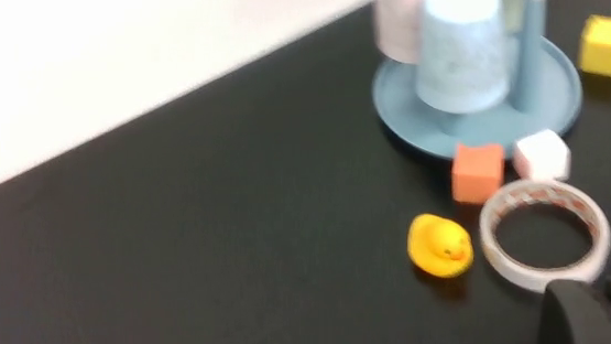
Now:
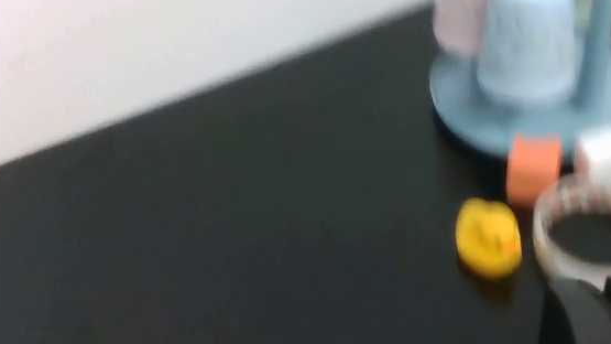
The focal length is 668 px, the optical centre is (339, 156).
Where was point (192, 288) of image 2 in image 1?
[158, 326]
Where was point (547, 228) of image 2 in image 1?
[494, 232]
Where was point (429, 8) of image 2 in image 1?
[370, 7]
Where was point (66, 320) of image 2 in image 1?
out of view
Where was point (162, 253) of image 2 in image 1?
[125, 292]
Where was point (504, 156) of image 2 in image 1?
[449, 158]
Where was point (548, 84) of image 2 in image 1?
[485, 95]
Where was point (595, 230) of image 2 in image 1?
[537, 231]
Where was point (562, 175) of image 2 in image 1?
[504, 179]
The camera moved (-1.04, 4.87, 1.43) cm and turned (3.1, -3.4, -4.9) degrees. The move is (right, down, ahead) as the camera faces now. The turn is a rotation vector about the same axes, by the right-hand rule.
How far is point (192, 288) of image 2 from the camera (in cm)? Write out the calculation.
In image 1: (158, 326)
Lens distortion: small
Without the rotation = (158, 326) rotated by (-3.1, 3.4, 4.9) degrees = (182, 348)
Shift in y = 348 - 288 = 60 px
Pixels from centre = 348 - 156 = 192 px
Depth = (focal length × move down - pixels from centre × move ahead) / shift = (668 × 4.87 - 192 × 1.43) / 60 = (3253.16 - 274.56) / 60 = 2978.6 / 60 = 49.6 cm
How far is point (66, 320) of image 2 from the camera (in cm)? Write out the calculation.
In image 1: out of view, so can't triangulate
Estimated depth ≈ 49.0 cm
